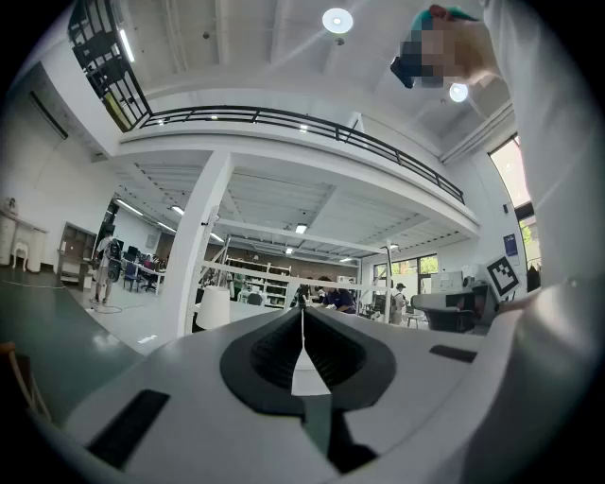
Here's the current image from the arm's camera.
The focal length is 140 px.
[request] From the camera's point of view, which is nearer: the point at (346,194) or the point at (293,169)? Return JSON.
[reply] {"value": "point at (293,169)"}
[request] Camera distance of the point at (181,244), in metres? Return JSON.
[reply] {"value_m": 1.04}
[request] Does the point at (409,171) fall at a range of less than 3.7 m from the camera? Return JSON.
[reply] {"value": true}
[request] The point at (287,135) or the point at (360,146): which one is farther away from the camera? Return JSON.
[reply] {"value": "point at (360,146)"}
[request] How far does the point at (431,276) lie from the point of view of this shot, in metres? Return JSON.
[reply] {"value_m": 3.73}
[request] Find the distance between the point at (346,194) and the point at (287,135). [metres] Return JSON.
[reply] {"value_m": 1.37}
